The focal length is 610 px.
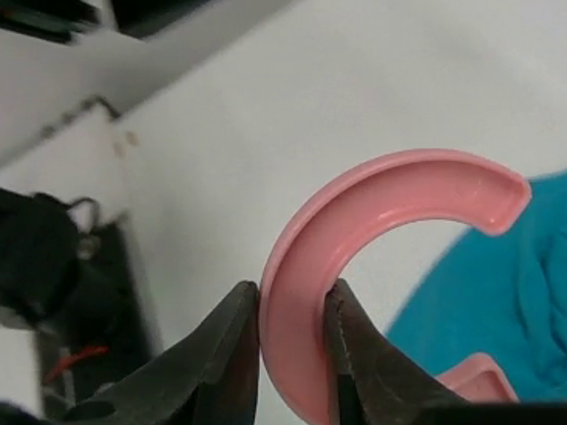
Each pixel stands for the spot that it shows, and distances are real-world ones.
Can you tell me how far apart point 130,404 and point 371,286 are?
0.361 meters

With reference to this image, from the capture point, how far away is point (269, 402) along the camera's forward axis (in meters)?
0.084

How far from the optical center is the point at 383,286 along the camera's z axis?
42.3 centimetres

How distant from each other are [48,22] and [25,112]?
1.953 ft

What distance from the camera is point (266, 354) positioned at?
0.098 m

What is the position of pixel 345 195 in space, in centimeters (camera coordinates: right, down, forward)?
(1.3, -0.4, 13.2)

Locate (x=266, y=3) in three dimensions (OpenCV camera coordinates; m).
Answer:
(-0.020, -0.249, 0.730)

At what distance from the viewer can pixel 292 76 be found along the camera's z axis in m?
0.606

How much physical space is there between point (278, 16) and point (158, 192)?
0.245 metres

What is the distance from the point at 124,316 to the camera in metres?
0.509

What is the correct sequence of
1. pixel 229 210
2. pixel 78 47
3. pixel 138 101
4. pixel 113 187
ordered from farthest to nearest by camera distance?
pixel 138 101 > pixel 78 47 > pixel 113 187 > pixel 229 210

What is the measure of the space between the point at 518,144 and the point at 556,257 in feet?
0.411

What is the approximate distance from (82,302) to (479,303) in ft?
0.960

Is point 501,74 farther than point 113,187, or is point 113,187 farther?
point 113,187

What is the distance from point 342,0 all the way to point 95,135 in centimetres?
31.3

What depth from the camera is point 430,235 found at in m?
0.431

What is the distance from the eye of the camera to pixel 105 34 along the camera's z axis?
711mm

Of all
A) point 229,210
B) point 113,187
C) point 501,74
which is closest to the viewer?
point 501,74

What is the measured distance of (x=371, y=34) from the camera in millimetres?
589

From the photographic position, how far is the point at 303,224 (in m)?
0.131

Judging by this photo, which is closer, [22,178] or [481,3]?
[481,3]

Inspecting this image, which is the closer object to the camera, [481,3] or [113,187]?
[481,3]

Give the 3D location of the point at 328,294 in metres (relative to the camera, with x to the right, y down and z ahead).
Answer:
(0.010, 0.018, 0.132)
